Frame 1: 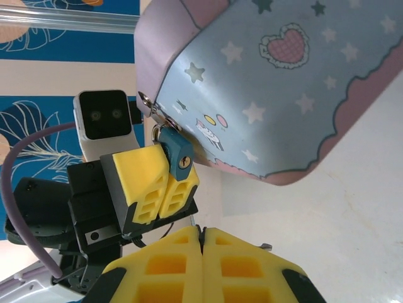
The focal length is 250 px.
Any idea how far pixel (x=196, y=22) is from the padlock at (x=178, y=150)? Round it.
7 cm
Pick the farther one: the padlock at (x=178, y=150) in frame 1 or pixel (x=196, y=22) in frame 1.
The padlock at (x=178, y=150) in frame 1
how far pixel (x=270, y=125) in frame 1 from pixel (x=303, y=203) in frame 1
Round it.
17 cm
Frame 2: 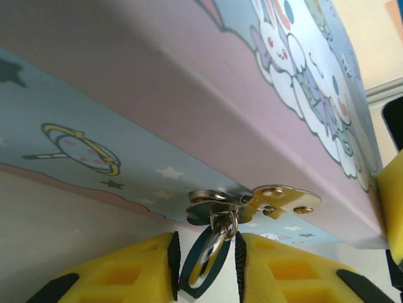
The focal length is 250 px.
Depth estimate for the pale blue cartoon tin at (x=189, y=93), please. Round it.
4 cm
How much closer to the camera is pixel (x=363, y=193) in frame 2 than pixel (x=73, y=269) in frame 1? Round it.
20 cm
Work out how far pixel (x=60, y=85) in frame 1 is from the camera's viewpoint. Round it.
75 cm
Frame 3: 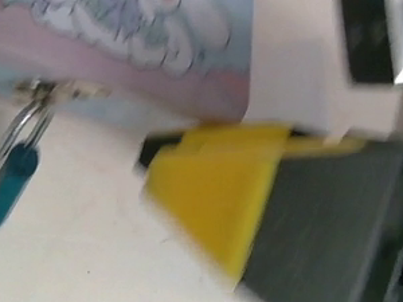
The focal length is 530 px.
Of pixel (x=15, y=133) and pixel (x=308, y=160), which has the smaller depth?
Pixel (x=308, y=160)
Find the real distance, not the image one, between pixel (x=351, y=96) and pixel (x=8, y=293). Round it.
42 cm
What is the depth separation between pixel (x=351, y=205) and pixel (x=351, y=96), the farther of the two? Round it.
41 cm
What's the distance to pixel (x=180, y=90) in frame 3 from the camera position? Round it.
19 cm
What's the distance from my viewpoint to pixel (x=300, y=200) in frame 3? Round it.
14 cm
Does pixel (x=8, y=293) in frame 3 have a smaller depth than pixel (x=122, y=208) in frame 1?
No
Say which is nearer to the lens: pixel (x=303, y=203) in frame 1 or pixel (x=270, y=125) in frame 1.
Pixel (x=270, y=125) in frame 1
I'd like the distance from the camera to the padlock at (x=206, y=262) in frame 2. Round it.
8 cm
